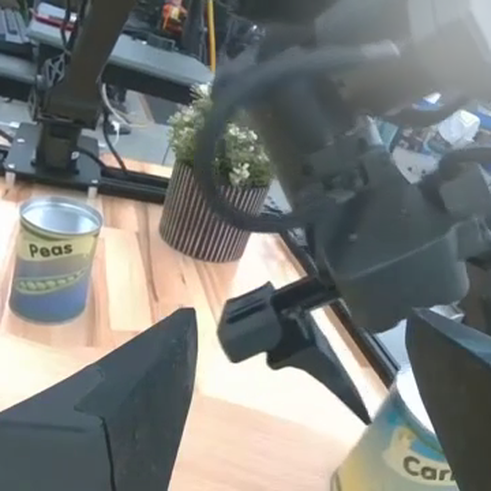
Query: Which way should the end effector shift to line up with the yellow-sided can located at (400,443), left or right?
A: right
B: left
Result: A
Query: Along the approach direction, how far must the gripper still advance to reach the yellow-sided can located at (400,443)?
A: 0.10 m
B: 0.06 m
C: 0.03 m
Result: A
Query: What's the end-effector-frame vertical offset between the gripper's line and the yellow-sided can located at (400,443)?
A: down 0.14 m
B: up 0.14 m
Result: A
